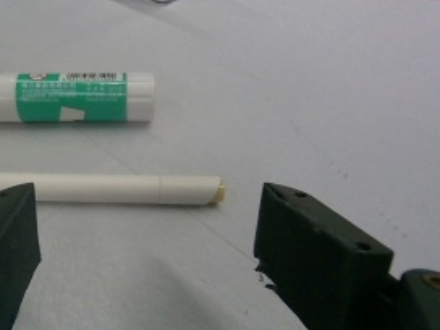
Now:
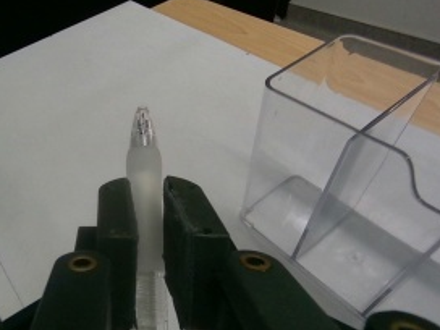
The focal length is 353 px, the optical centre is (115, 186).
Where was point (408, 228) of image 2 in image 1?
out of view
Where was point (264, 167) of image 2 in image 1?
out of view
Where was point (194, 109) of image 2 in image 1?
out of view
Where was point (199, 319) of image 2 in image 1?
on the gripper
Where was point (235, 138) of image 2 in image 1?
out of view
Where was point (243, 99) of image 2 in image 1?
out of view
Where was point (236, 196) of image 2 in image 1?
out of view
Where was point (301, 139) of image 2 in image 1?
out of view
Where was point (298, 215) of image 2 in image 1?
out of view
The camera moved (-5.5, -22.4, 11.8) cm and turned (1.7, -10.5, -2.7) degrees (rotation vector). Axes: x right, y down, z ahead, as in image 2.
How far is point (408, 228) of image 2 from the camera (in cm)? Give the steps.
Same point in image 1: out of view, so can't triangulate
Depth by eye ≈ 13.0 cm
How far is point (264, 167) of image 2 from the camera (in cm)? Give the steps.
Same point in image 1: out of view, so can't triangulate
Depth by eye ≈ 18.1 cm
